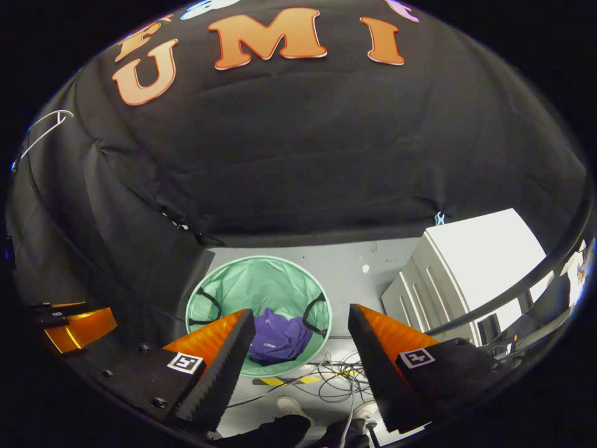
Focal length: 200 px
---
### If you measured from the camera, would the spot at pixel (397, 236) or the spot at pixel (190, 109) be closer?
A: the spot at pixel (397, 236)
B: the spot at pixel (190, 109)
B

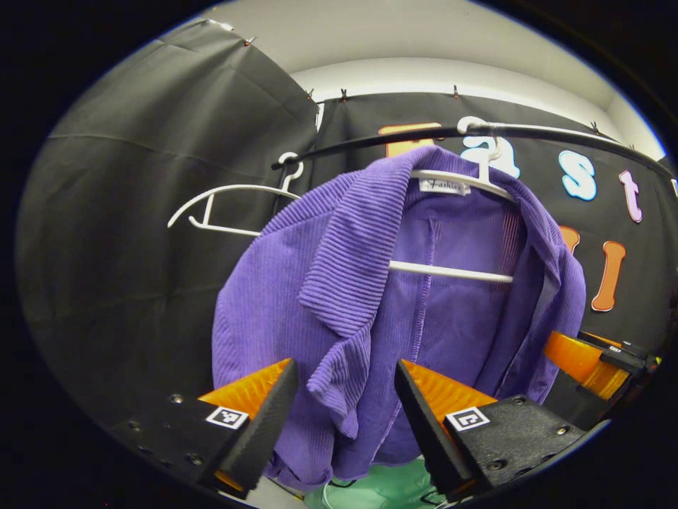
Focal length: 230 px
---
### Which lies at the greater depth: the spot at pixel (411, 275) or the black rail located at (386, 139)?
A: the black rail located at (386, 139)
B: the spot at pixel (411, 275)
A

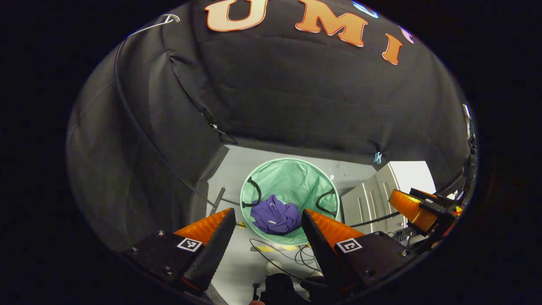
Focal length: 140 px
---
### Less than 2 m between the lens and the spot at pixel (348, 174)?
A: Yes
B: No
A

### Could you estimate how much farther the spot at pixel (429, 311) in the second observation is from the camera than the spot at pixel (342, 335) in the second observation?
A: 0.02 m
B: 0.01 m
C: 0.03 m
C

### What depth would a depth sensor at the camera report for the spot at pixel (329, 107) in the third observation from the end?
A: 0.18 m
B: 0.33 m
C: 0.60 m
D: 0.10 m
C

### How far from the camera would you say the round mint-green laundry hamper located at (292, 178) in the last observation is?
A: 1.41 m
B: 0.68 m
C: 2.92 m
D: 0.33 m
B

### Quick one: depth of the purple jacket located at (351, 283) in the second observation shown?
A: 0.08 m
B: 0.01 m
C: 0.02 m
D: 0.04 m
A

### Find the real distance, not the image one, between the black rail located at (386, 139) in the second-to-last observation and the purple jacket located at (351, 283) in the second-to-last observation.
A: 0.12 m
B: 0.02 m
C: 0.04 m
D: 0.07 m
A

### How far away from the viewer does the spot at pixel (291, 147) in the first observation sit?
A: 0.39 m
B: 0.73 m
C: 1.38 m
B

